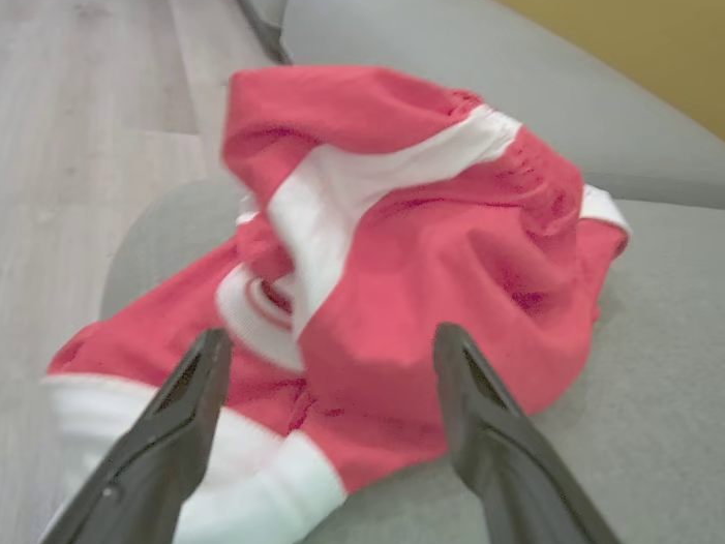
Between the clothing @ (410, 280) and the yellow backrest @ (700, 41), the more distant from the lens is the yellow backrest.
The Euclidean distance from the round white-ringed emblem @ (265, 300) to pixel (671, 340) measures 0.271 meters.
The z-distance from the camera to the round white-ringed emblem @ (265, 300) is 0.228 meters.
Measured from the camera, pixel (162, 9) sits behind pixel (465, 161) by 1.598 meters.
The distance from the camera to pixel (41, 221) comes out to 0.817 meters.
Comparing pixel (681, 85) and pixel (671, 340), the smaller distance from the camera belongs to pixel (671, 340).
